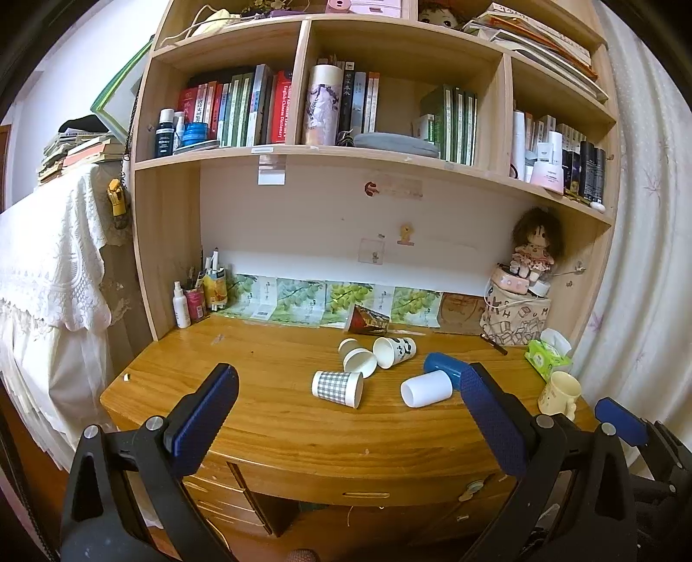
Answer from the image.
How far into the scene is point (315, 240), counting from the camera? (Unit: millimeters) A rough figure will do. Leave out the unit.
759

Which one's further back, point (277, 419) or point (536, 213)?
point (536, 213)

How far back is point (315, 131) relative to point (317, 473), as seen by the camera? (Unit: millimeters) A rough figure will do. Leave out the unit.
74

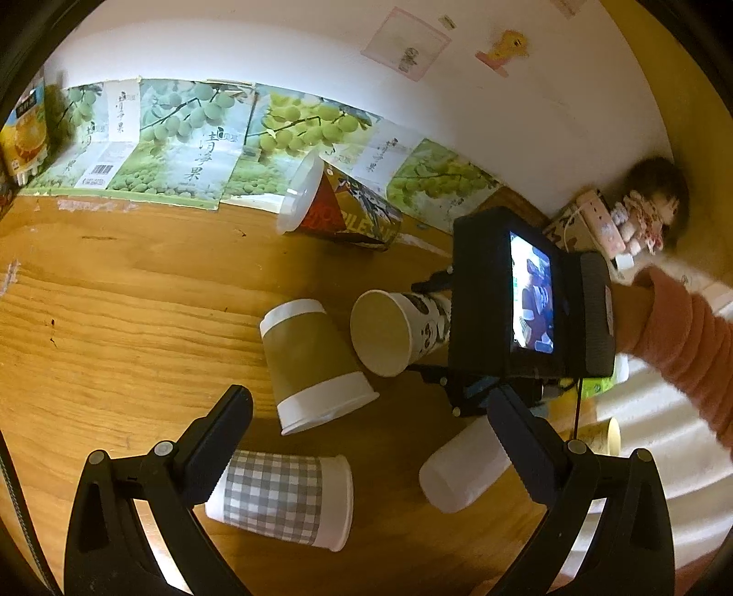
How far into the scene is point (581, 228), counting from the camera? (Unit: millimeters) A rough figure will do. Leave out the unit.
368

Which one's further back, point (246, 282) or point (320, 535)?
point (246, 282)

How far back is point (587, 397) relative to point (222, 444), as seen by the camera? (Unit: millimeters) A rough figure will do. Leave out the unit.
316

